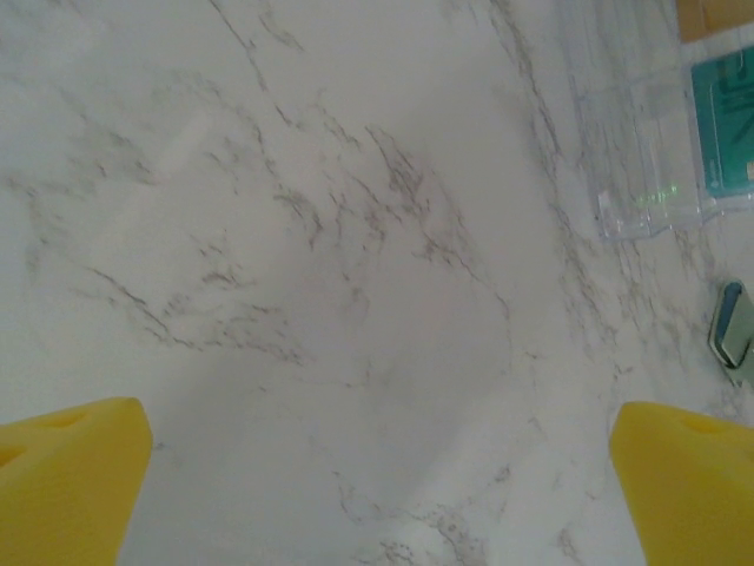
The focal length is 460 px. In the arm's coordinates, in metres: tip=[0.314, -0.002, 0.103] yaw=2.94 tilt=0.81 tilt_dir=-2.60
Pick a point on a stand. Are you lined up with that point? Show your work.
Stand: pixel (642, 153)
Spot straight below the gripper: (225, 359)
Offset right in the image ≈ 0.317 m
Offset up in the image ≈ 0.129 m
Image right, in the arm's axes = (cos(yaw), sin(yaw)) = (cos(2.94), sin(2.94)) = (-0.980, 0.200)
Image up, in the arm's axes = (-sin(yaw), cos(yaw)) = (-0.200, -0.980)
Move = offset right * image right + offset up * image up = 0.317 * (-0.980, 0.200) + 0.129 * (-0.200, -0.980) = (-0.336, -0.063) m
Goal = tip + move = (0.314, -0.002) + (-0.336, -0.063) = (-0.022, -0.065) m
Distance to move = sqrt((-0.336)^2 + (-0.063)^2) = 0.342 m
Lined up (within 0.02 m)? 0.342 >= 0.02, so no
